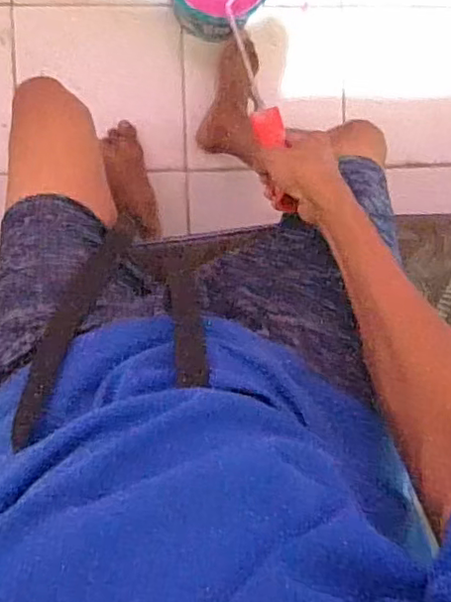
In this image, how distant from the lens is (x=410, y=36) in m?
1.134

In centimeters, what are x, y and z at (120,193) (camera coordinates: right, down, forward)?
(-15.7, -16.6, 88.0)

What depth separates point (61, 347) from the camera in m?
0.460

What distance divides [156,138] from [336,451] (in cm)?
83.8

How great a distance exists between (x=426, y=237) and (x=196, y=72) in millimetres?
592

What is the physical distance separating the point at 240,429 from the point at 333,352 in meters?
0.123

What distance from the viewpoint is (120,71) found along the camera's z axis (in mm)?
1067

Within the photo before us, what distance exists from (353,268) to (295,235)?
4.71 inches

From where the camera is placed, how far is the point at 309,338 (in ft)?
1.612

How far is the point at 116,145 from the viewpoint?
3.423ft

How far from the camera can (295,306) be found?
0.517 metres

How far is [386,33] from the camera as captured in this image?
1.122m

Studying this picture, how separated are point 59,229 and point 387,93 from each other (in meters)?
0.828

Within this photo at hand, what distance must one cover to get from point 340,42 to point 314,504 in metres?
0.986

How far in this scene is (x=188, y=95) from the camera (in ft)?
3.510

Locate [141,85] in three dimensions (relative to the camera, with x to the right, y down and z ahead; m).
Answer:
(-0.157, -0.406, 1.073)

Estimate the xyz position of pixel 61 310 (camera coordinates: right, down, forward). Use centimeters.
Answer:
(-13.1, 0.4, 48.0)

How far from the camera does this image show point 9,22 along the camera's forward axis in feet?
3.345
